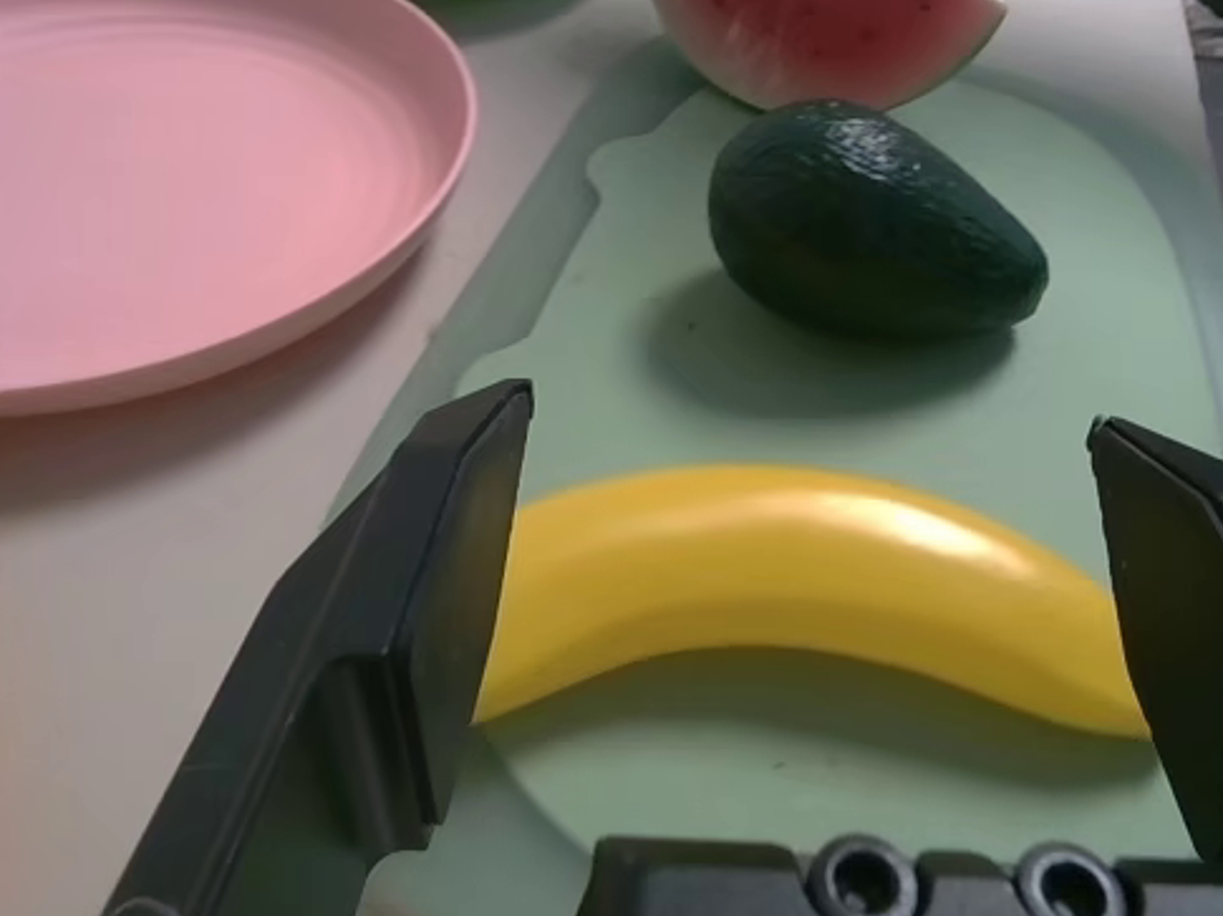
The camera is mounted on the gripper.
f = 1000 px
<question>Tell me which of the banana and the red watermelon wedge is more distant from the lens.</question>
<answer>the red watermelon wedge</answer>
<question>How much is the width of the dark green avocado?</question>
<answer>about 53 millimetres</answer>
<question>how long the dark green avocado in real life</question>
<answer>about 91 millimetres</answer>
